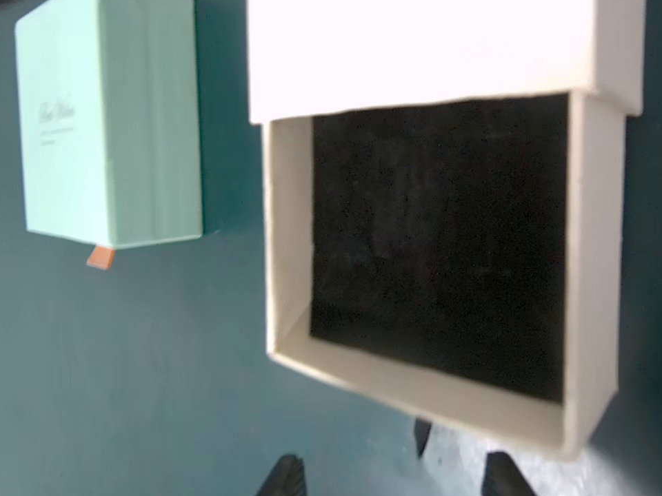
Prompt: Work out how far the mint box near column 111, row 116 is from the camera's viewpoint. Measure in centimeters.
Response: 17.4

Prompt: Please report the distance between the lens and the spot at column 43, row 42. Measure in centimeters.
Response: 20.7

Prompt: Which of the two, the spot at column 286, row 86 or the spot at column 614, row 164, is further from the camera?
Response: spot at column 286, row 86

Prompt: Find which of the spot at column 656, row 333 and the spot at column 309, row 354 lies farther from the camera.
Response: spot at column 309, row 354

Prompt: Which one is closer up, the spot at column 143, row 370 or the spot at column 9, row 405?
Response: spot at column 143, row 370

